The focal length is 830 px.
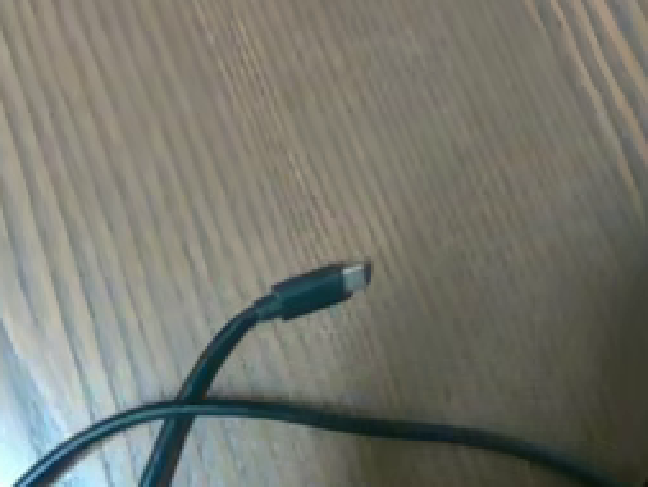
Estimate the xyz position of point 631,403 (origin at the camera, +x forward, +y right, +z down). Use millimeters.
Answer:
(246, 90, 47)

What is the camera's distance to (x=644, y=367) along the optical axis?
24.9 centimetres

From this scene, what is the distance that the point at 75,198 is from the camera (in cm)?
24.6

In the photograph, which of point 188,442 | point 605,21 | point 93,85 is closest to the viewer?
point 188,442

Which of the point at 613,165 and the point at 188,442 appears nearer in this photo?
the point at 188,442

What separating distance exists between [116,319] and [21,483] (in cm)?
5.1

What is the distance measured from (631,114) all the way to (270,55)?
117mm

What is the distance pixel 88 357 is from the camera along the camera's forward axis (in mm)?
234

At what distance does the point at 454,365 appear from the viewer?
244 mm

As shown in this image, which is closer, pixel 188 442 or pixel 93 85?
pixel 188 442

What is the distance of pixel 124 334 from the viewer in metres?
0.237

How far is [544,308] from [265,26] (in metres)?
0.123

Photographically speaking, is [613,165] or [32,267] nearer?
[32,267]

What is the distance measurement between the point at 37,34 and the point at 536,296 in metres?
0.174

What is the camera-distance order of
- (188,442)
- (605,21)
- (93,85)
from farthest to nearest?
(605,21) → (93,85) → (188,442)

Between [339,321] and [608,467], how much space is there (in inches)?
3.44

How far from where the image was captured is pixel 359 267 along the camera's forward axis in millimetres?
247

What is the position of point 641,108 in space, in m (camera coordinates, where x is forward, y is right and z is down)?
(0.271, 0.102, -0.043)

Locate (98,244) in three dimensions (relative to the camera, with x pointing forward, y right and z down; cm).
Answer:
(24.3, -6.6, 0.0)

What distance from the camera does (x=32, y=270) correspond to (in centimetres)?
23.9

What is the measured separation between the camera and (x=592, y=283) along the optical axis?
0.254 meters

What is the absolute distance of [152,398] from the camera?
233mm

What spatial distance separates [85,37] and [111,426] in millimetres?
121
